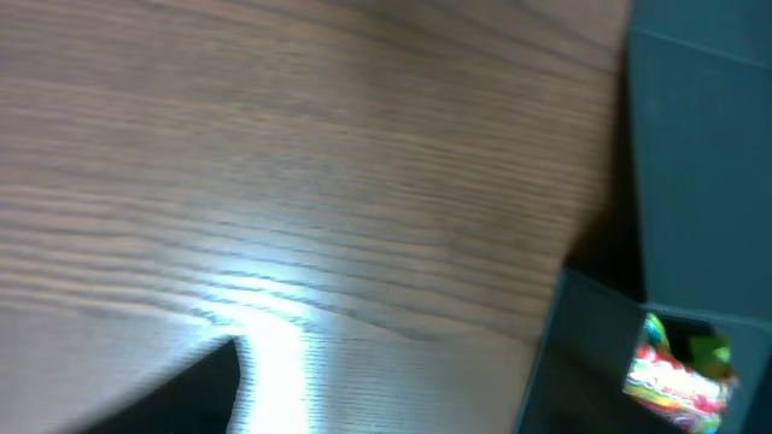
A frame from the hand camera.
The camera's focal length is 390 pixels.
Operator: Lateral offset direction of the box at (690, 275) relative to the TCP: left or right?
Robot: right
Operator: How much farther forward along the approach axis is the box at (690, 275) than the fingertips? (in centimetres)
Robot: approximately 10.3 cm
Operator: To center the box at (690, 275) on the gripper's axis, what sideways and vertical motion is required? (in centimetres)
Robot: 16.3 cm to the right, 4.8 cm down
